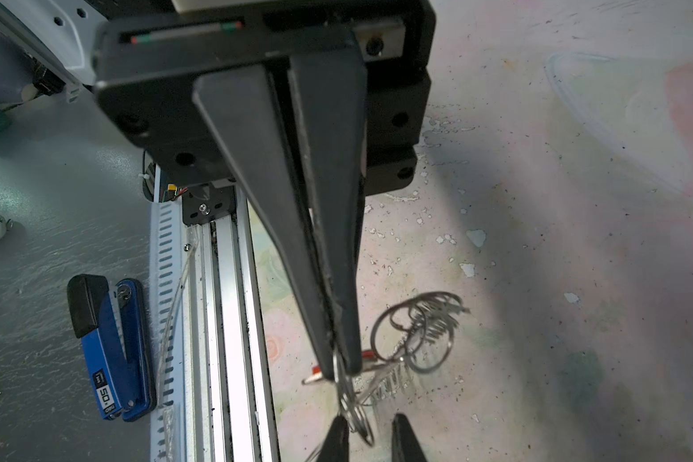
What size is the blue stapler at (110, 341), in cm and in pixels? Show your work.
Physical size ≈ 14.7 cm
Endpoints: (102, 276), (120, 416)
Size in pixels = √((120 - 102)² + (416 - 276)²) = 141 px
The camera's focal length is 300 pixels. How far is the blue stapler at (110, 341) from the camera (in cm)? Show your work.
Depth = focal length · physical size / size in pixels = 300 · 14.7 / 141 = 31.3 cm
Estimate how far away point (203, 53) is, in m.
0.081
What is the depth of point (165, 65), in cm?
8.0
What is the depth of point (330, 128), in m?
0.080
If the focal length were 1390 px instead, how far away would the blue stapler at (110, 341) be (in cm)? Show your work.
Depth = focal length · physical size / size in pixels = 1390 · 14.7 / 141 = 144.9 cm
